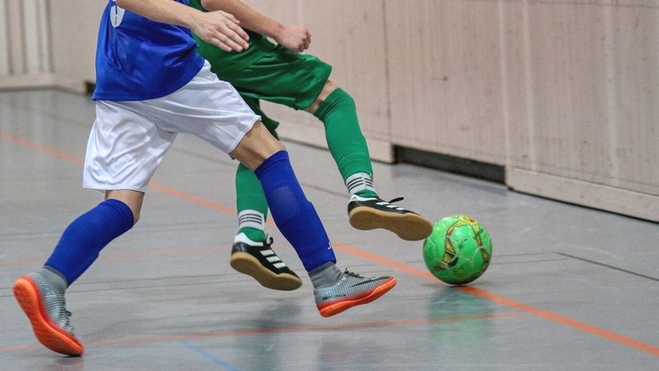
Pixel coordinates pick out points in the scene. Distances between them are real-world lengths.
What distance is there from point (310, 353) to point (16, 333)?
1342mm

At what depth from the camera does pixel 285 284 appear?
9.37 m

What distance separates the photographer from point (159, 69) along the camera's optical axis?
7.85 metres

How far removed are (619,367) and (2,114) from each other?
19610mm

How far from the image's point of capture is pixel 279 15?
20.7 meters

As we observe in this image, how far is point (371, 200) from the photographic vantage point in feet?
29.3

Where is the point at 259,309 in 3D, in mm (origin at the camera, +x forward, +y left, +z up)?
(9064, 271, -479)

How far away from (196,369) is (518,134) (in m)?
7.44

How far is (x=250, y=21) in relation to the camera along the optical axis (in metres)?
8.80

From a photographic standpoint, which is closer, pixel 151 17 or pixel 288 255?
pixel 151 17

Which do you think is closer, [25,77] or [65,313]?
[65,313]

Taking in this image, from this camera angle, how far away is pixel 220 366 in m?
7.50

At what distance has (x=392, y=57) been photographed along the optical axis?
17.3m

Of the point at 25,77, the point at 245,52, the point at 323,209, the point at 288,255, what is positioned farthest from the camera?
the point at 25,77

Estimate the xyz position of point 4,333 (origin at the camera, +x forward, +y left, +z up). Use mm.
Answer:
(8520, 1178, -534)

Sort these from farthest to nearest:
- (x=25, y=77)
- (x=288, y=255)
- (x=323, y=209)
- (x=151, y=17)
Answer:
(x=25, y=77) → (x=323, y=209) → (x=288, y=255) → (x=151, y=17)

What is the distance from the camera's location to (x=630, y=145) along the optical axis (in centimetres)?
1260

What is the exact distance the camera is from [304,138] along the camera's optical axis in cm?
2032

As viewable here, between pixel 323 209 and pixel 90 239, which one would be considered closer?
pixel 90 239

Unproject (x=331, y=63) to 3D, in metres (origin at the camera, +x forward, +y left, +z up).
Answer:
(19.08, -0.02, 0.99)

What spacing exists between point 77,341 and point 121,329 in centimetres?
82

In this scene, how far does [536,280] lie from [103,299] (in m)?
1.78

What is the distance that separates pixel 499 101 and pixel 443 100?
1.17m
